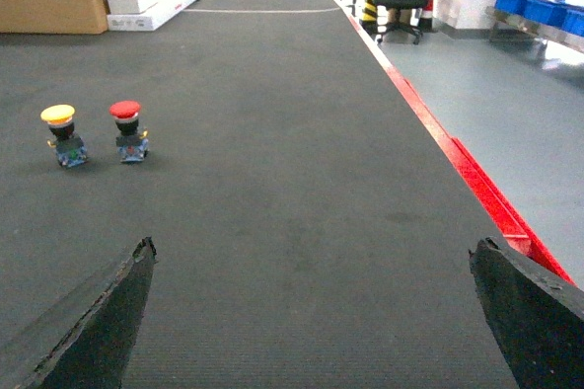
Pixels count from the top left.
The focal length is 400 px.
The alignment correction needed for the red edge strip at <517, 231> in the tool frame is 26 cm right and 22 cm down.
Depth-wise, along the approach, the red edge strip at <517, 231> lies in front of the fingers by 27 cm.
